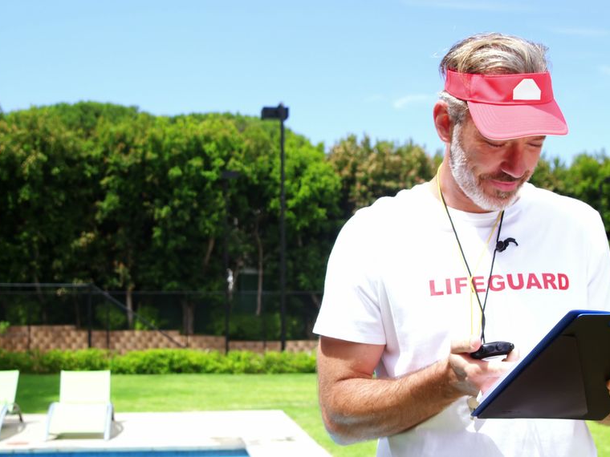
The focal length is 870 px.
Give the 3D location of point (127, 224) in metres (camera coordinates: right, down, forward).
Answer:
(-7.62, -0.19, 36.92)

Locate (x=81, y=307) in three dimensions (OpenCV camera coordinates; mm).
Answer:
(-6983, 2470, 26857)

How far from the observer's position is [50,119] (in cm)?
3618

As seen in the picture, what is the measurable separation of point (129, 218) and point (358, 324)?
1396 inches

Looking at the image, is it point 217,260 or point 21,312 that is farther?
point 217,260

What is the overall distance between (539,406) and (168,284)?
35.5 metres

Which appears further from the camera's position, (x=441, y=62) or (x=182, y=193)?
(x=182, y=193)

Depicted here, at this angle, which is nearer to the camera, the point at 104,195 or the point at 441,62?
the point at 441,62

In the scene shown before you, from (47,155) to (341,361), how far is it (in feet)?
114

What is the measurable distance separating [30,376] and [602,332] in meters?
21.3

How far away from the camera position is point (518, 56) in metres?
2.25

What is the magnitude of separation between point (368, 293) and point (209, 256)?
119 ft

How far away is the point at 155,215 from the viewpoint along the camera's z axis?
3630 cm

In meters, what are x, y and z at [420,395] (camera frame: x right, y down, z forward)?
(0.27, 0.39, 2.04)

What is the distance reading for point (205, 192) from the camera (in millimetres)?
37267

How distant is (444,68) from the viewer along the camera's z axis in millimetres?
2375

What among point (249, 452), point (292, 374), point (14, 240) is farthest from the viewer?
point (14, 240)

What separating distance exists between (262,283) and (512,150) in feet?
126

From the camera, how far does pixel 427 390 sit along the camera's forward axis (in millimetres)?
2005

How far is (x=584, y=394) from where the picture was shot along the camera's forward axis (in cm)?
200

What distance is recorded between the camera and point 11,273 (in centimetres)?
3436

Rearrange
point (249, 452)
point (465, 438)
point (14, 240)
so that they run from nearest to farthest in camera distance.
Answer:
point (465, 438), point (249, 452), point (14, 240)

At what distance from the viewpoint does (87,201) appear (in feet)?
120
